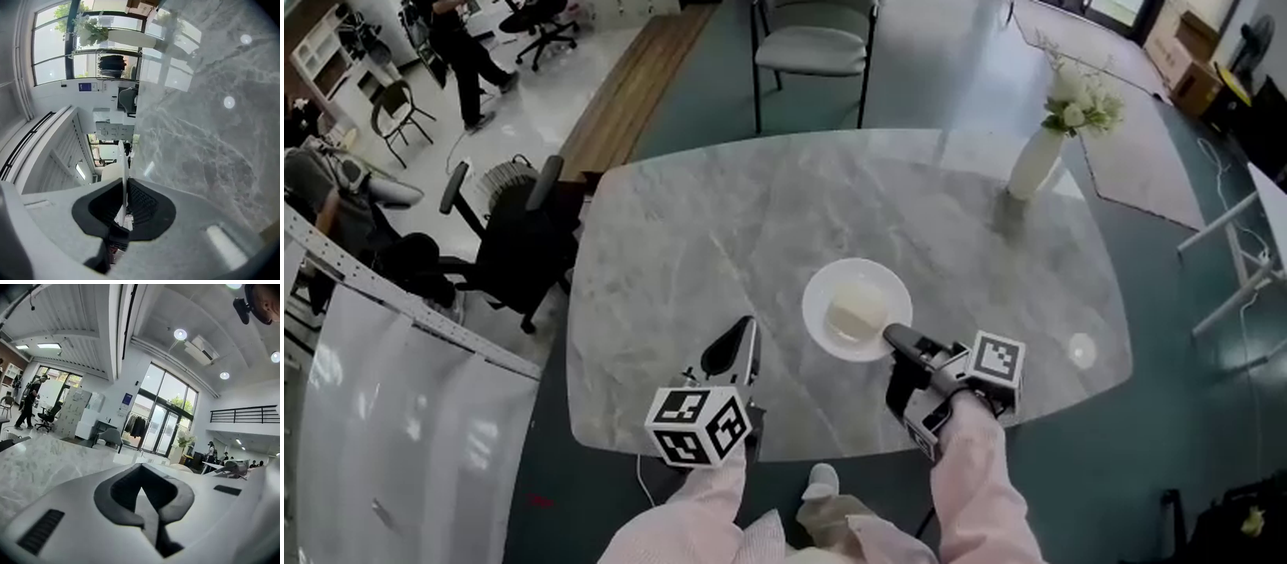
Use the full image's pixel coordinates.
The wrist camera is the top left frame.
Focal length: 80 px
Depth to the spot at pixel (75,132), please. It's about 301.8 cm away.
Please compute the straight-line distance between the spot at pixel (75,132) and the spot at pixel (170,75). ~409.3 cm
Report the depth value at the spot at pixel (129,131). 346.4 cm.
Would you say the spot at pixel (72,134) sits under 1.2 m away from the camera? No.
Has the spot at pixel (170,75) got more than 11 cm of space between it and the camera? Yes.
